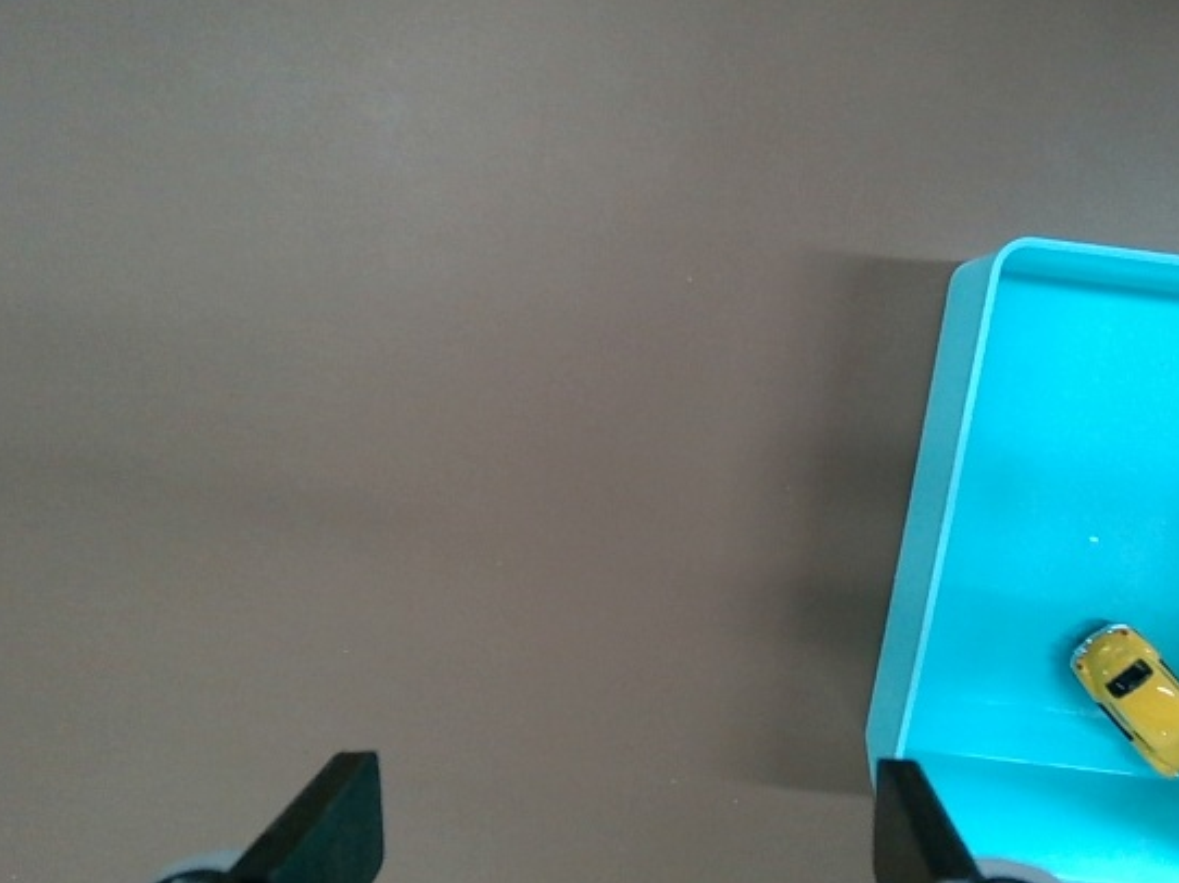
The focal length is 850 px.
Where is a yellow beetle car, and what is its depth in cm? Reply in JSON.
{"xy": [1147, 701], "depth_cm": 47.7}
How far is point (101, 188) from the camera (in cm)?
46.5
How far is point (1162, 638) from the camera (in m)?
0.509
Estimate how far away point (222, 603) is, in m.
0.518
